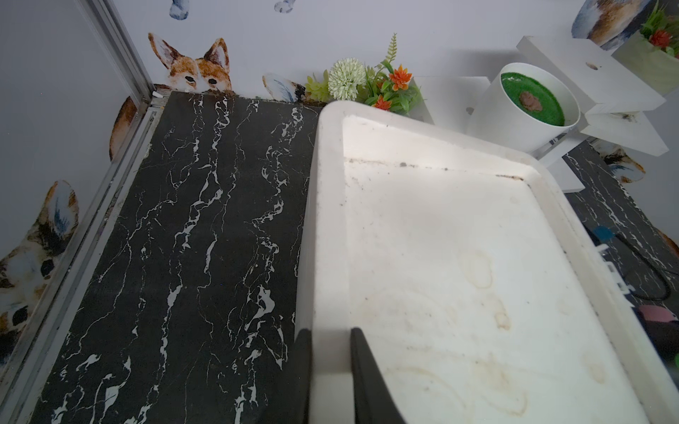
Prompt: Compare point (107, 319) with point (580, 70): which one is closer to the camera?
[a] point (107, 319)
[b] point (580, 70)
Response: [a] point (107, 319)

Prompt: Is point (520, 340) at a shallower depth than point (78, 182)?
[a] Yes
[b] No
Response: [a] Yes

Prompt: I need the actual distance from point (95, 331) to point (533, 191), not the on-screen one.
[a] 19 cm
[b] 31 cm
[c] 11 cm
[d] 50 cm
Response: [d] 50 cm

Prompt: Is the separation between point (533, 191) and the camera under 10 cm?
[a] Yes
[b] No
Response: [b] No

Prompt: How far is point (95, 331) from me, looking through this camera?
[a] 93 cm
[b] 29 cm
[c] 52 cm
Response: [b] 29 cm

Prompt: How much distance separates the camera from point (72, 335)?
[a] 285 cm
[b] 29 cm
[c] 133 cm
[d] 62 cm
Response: [b] 29 cm

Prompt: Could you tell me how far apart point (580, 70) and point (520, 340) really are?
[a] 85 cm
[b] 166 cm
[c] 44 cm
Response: [c] 44 cm

